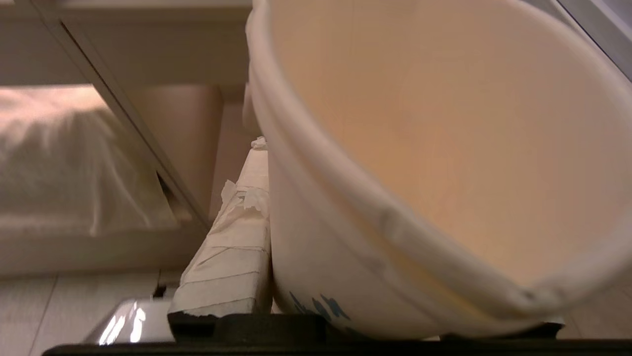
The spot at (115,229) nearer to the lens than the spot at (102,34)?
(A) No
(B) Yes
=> (A)
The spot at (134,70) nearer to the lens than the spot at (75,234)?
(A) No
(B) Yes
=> (B)
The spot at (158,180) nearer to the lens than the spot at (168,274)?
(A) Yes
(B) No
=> (A)
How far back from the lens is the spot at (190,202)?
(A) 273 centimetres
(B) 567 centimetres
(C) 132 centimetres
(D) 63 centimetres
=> (D)
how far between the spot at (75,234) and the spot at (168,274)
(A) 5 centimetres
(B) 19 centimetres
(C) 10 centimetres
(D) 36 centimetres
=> (D)
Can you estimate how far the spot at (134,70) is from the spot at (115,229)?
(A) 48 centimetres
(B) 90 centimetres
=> (A)
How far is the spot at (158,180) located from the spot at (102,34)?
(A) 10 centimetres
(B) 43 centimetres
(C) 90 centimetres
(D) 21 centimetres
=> (B)
